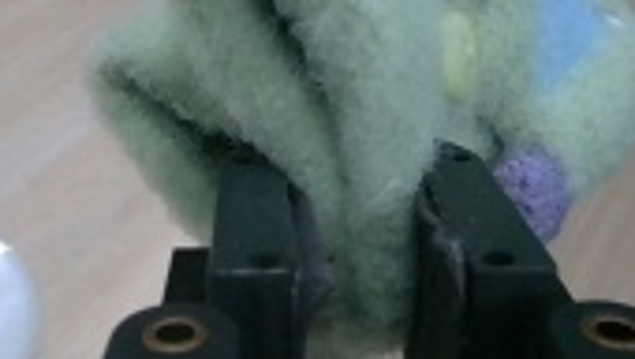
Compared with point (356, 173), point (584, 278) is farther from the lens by 0.205 m.
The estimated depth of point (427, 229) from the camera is 0.086 m.
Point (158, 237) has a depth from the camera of 0.244 m.
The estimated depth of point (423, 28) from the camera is 0.090 m.
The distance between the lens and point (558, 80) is 0.103 m.
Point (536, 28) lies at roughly 0.101 m from the camera.
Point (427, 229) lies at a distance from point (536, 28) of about 0.033 m.
